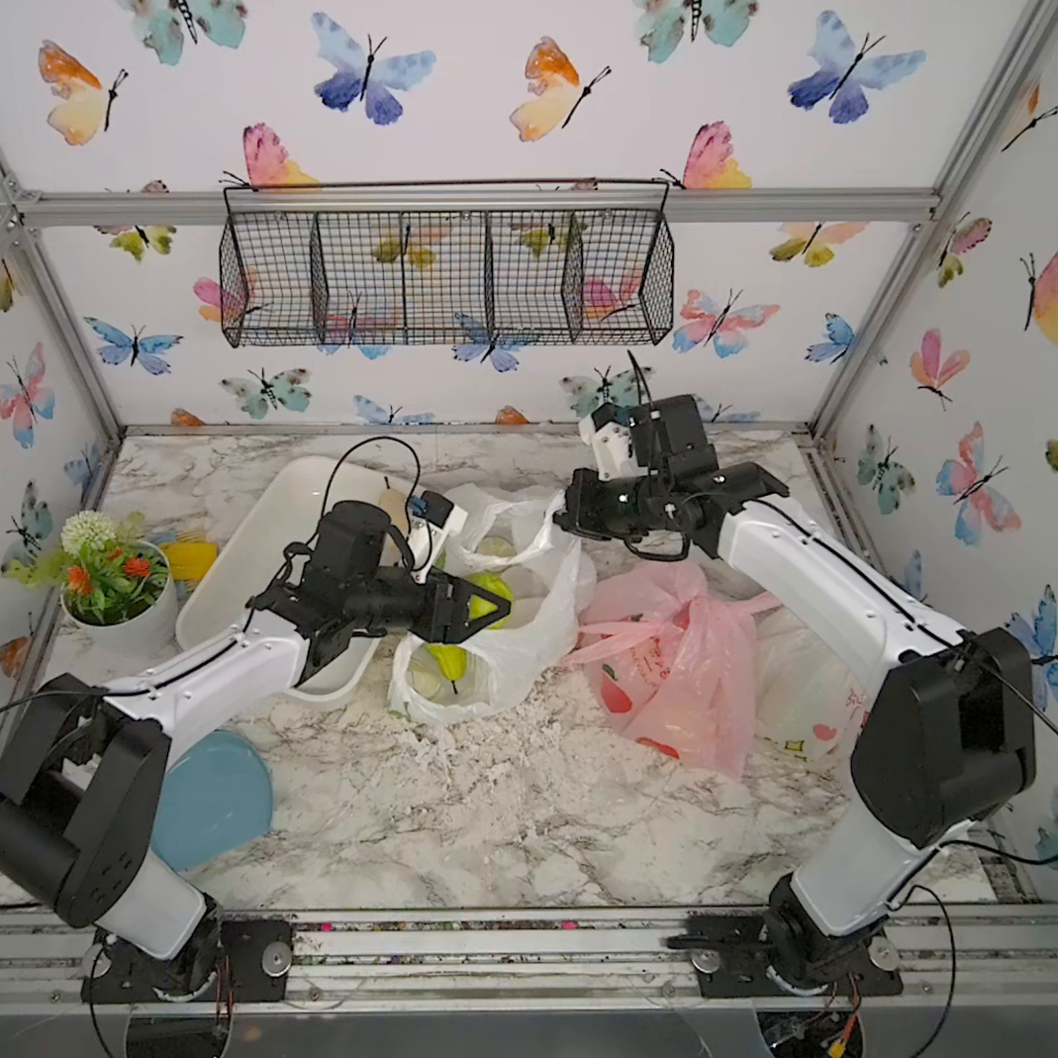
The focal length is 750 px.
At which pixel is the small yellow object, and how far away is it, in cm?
(188, 560), 110.2 cm
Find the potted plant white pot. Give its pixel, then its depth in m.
(106, 570), 0.856 m
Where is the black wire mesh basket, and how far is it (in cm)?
(284, 265), 99.8 cm
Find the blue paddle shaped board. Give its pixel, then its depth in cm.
(235, 791), 86.2 cm
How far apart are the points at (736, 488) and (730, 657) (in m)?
0.273
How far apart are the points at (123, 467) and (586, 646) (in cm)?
77.4
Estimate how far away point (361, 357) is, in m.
1.167
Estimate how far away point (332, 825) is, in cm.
84.3
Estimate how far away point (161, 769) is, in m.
0.481
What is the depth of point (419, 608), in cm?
75.2
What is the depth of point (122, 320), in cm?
111.0
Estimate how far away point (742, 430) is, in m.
1.243
